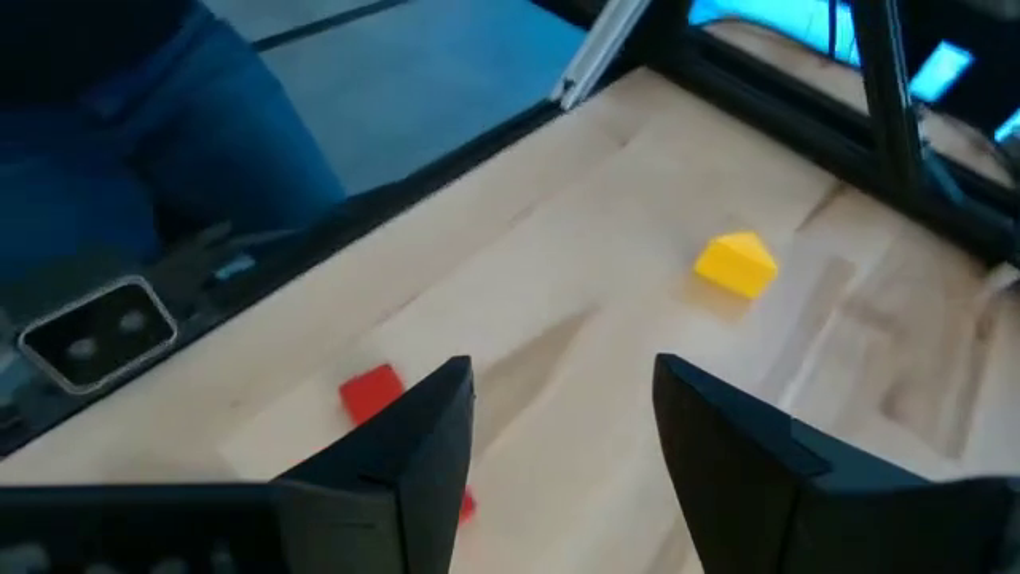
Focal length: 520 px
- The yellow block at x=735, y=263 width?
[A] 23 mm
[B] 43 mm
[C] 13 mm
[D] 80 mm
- [B]
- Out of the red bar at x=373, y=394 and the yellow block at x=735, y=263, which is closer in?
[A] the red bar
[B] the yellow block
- [A]
